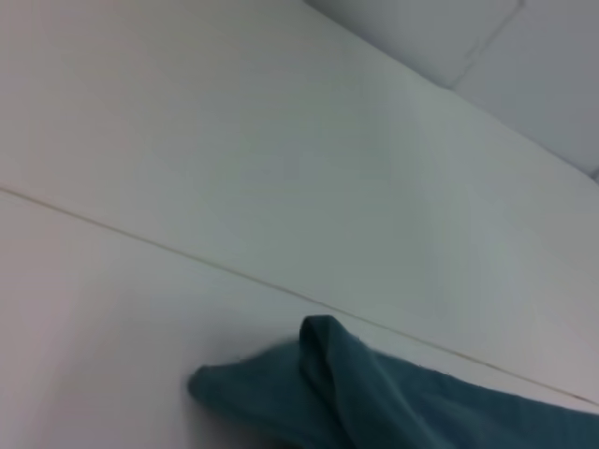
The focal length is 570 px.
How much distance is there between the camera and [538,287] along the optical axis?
0.580 metres

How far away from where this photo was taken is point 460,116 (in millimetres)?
858

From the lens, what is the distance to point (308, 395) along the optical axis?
0.980 feet

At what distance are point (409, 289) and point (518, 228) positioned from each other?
28.7 cm

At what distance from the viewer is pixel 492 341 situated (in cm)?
45.4

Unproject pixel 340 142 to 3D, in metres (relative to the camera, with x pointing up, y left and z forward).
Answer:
(0.083, -0.045, 0.551)

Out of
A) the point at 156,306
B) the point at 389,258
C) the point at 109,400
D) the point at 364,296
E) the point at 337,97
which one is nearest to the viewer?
the point at 109,400

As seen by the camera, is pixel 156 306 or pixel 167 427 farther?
pixel 156 306

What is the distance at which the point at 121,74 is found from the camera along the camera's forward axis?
0.417m

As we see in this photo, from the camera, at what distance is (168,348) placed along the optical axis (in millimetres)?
279

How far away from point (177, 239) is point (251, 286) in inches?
2.02

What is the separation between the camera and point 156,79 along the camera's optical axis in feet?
1.442

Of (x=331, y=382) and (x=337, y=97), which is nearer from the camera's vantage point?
(x=331, y=382)

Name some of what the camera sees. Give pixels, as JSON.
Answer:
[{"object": "blue shirt", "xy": [374, 402]}]

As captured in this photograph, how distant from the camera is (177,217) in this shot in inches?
13.61

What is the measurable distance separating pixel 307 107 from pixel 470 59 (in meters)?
0.439

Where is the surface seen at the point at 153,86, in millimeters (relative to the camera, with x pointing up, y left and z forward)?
(106, 105, 430)

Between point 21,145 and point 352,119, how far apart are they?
370 millimetres
